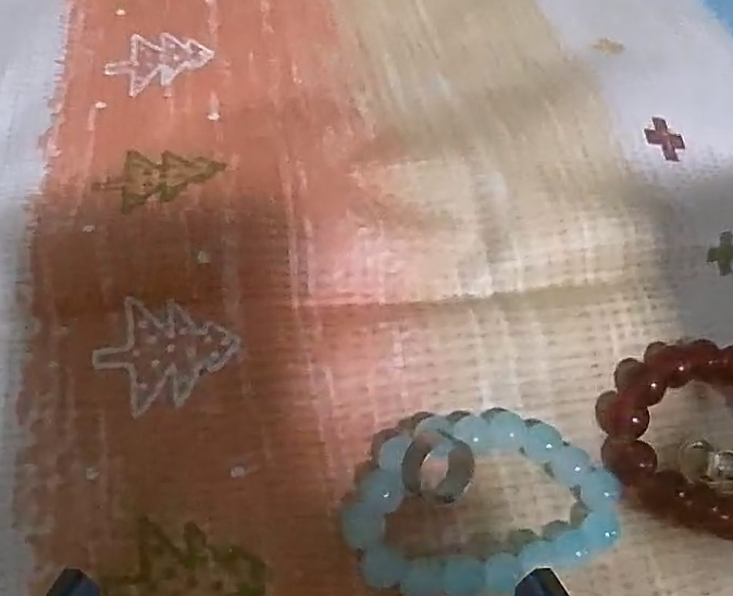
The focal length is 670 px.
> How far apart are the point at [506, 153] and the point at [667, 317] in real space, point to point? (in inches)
3.1 inches.
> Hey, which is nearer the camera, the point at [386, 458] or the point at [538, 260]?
The point at [386, 458].
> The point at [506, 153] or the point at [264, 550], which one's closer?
The point at [264, 550].
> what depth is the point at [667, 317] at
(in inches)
8.1 inches.
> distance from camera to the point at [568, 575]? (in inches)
6.4 inches.
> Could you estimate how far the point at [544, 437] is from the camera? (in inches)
7.2 inches.
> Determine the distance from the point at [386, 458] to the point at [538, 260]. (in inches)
3.2 inches.
